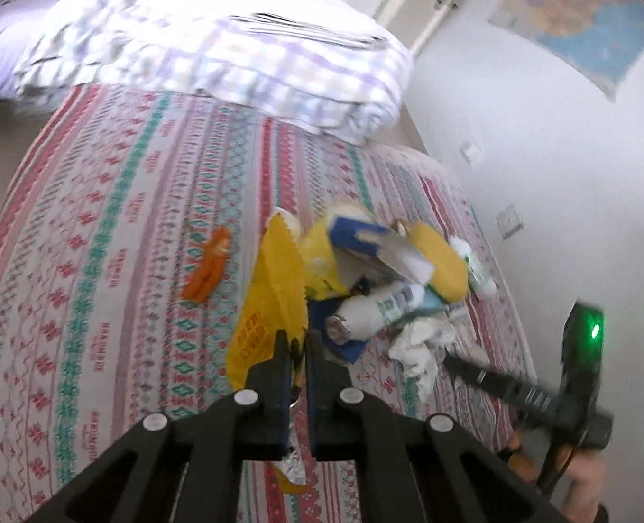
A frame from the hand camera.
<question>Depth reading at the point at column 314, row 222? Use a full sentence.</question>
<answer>The estimated depth of the point at column 314, row 222 from the camera is 13.1 inches.</answer>
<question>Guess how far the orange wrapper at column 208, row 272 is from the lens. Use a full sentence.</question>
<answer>In camera coordinates, the orange wrapper at column 208, row 272 has a depth of 8.8 inches.</answer>
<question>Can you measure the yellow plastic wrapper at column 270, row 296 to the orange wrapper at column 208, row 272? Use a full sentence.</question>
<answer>The yellow plastic wrapper at column 270, row 296 and the orange wrapper at column 208, row 272 sit about 4.5 inches from each other.</answer>
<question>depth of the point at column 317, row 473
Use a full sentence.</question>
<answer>From the viewpoint of this photo, the point at column 317, row 473 is 7.4 inches away.</answer>
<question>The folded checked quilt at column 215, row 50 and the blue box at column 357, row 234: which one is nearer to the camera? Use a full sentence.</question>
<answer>When the folded checked quilt at column 215, row 50 and the blue box at column 357, row 234 are compared by distance to the camera, the closer is the blue box.</answer>
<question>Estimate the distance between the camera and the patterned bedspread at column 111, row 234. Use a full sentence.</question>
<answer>The depth of the patterned bedspread at column 111, row 234 is 8.3 inches.</answer>
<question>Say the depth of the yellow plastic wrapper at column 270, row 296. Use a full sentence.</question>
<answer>The depth at the yellow plastic wrapper at column 270, row 296 is 5.2 inches.</answer>
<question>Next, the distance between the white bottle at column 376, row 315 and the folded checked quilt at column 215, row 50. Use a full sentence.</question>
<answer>The distance of the white bottle at column 376, row 315 from the folded checked quilt at column 215, row 50 is about 14.8 inches.</answer>
